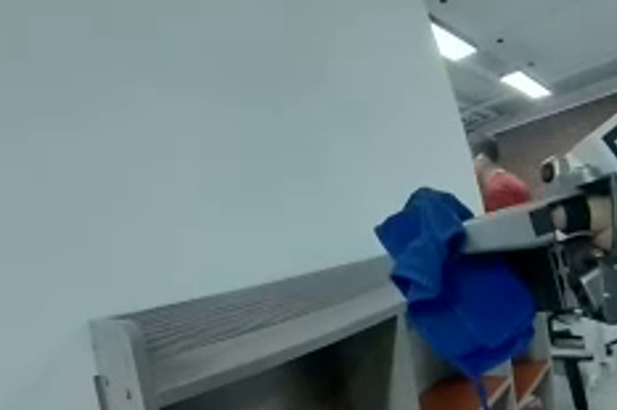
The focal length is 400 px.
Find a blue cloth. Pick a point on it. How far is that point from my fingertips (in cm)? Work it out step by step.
Where the fingertips would meet: at (309, 404), depth ≈ 11.0 cm
Blue cloth: at (470, 305), depth ≈ 28.4 cm
Ahead = object depth - fingertip depth = 28.4 - 11.0 = 17.4 cm
Right of the fingertips ≈ 13.5 cm
Down from the fingertips ≈ 1.1 cm
Total distance = √(ahead² + right² + down²) = √(17.4² + 13.5² + 1.1²) = 22.1 cm
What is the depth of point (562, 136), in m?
4.29
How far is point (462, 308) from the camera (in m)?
0.28
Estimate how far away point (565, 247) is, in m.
0.27
